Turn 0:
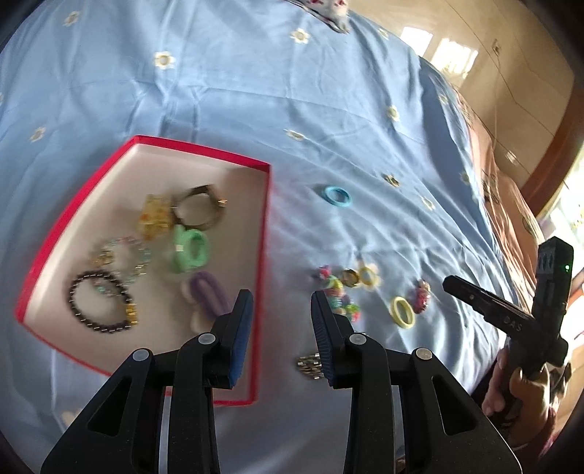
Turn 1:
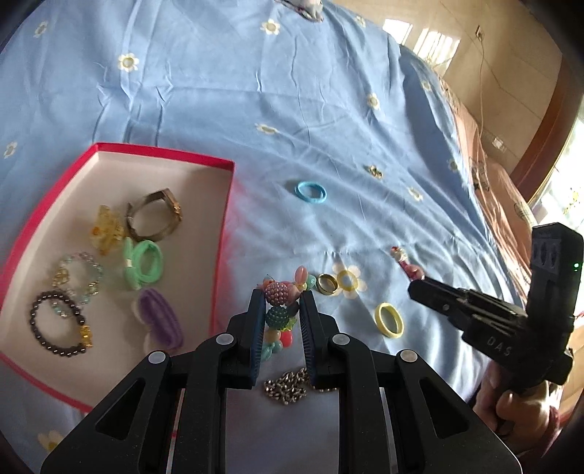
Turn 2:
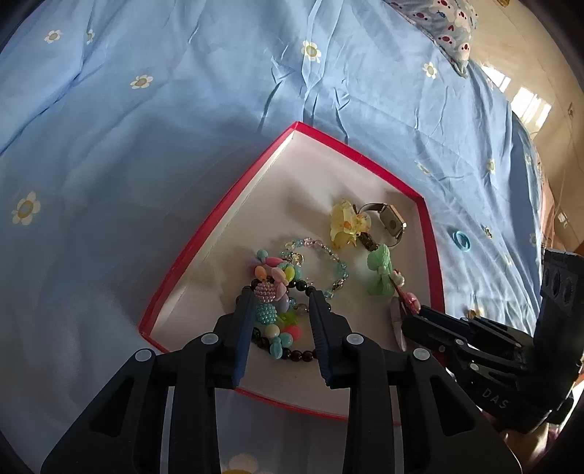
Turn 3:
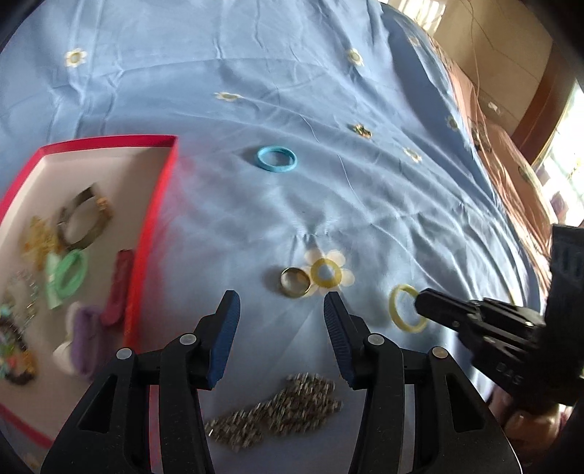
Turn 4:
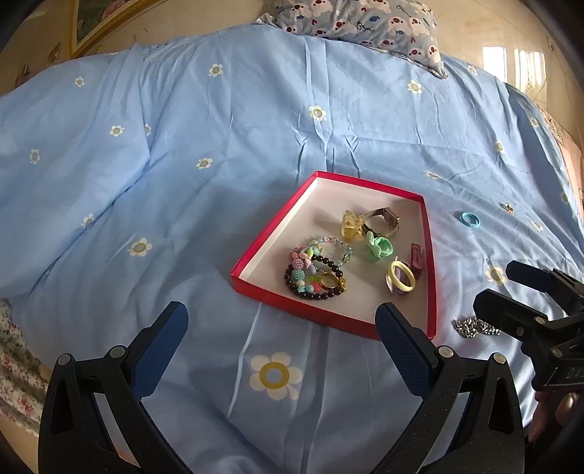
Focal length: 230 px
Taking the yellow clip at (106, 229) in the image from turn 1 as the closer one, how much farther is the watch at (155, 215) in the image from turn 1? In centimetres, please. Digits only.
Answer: 5.1
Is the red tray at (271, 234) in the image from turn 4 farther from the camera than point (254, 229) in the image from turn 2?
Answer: yes
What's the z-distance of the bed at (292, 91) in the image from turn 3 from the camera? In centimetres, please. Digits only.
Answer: 34.2
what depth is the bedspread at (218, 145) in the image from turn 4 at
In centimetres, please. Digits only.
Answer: 56.6
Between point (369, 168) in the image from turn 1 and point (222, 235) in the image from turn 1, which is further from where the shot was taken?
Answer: point (369, 168) in the image from turn 1
